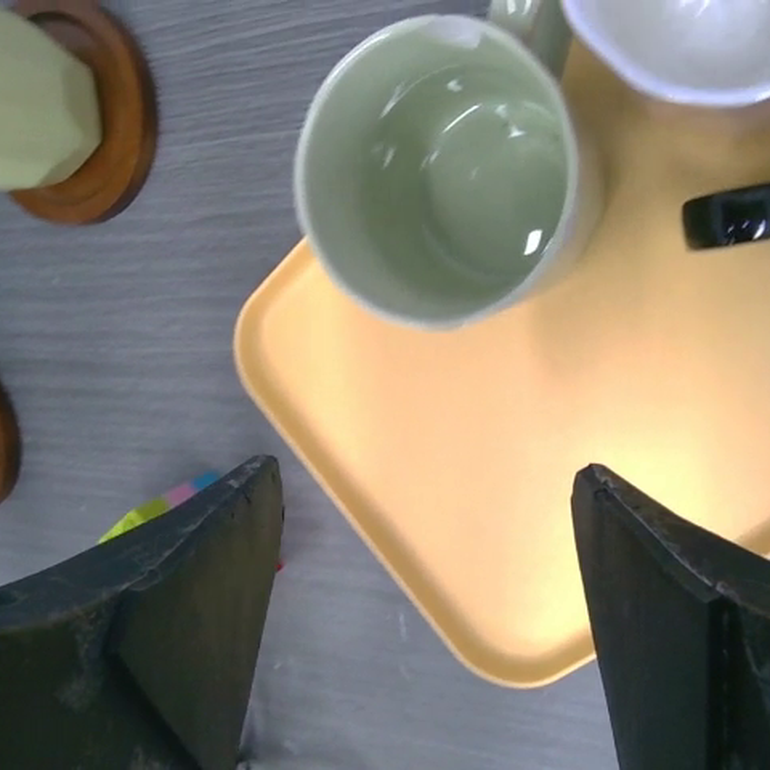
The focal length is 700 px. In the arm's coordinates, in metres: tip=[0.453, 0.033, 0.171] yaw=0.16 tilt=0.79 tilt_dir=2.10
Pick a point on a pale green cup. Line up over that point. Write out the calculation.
Pale green cup: at (449, 191)
Going straight down, the gripper lands at: (554, 384)
Gap right in the picture ≈ -0.044 m
Gap up in the picture ≈ 0.079 m
Picture right, in the arm's axes = (cos(yaw), sin(yaw)) = (cos(0.16), sin(0.16)) = (0.987, 0.159)
Picture up, in the arm's axes = (-sin(yaw), cos(yaw)) = (-0.159, 0.987)
Move = gap right × picture right + gap up × picture up = -0.044 × (0.987, 0.159) + 0.079 × (-0.159, 0.987) = (-0.056, 0.071) m
Target = tip + move = (0.453, 0.033) + (-0.056, 0.071) = (0.397, 0.104) m
Length of the move = √((-0.056)² + 0.071²) = 0.090 m
Already lined up (within 0.02 m)? 0.090 ≥ 0.02, so no
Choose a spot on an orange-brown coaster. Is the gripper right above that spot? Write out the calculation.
Orange-brown coaster: at (85, 199)
Going straight down, the gripper lands at: (554, 384)
Gap right in the picture ≈ -0.236 m
Gap up in the picture ≈ 0.084 m
Picture right, in the arm's axes = (cos(yaw), sin(yaw)) = (cos(0.16), sin(0.16)) = (0.987, 0.159)
Picture up, in the arm's axes = (-sin(yaw), cos(yaw)) = (-0.159, 0.987)
Move = gap right × picture right + gap up × picture up = -0.236 × (0.987, 0.159) + 0.084 × (-0.159, 0.987) = (-0.246, 0.045) m
Target = tip + move = (0.453, 0.033) + (-0.246, 0.045) = (0.207, 0.078) m
Length of the move = √((-0.246)² + 0.045²) = 0.250 m
Lined up (within 0.02 m)? 0.250 ≥ 0.02, so no
